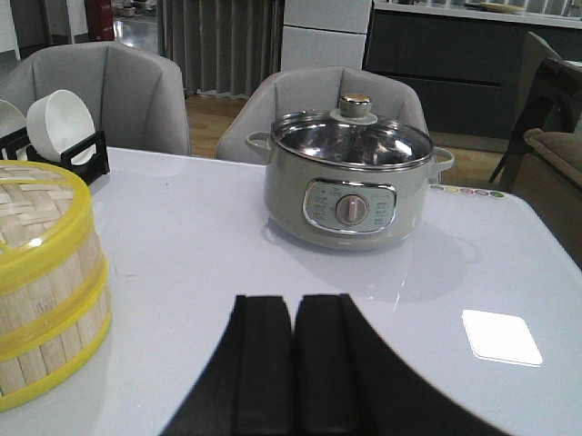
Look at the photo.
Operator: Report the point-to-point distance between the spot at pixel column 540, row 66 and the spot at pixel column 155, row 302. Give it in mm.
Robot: Measured point to point, the spot at pixel column 540, row 66 and the spot at pixel column 155, row 302 are 2244 mm apart.
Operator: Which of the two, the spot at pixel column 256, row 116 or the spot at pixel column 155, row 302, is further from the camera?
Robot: Of the spot at pixel column 256, row 116 and the spot at pixel column 155, row 302, the more remote from the camera is the spot at pixel column 256, row 116.
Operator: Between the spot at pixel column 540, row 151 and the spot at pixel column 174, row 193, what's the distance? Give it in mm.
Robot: From the spot at pixel column 540, row 151 to the spot at pixel column 174, row 193 it is 1289 mm.
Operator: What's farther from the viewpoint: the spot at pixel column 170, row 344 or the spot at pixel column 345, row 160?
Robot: Out of the spot at pixel column 170, row 344 and the spot at pixel column 345, row 160, the one further from the camera is the spot at pixel column 345, row 160.
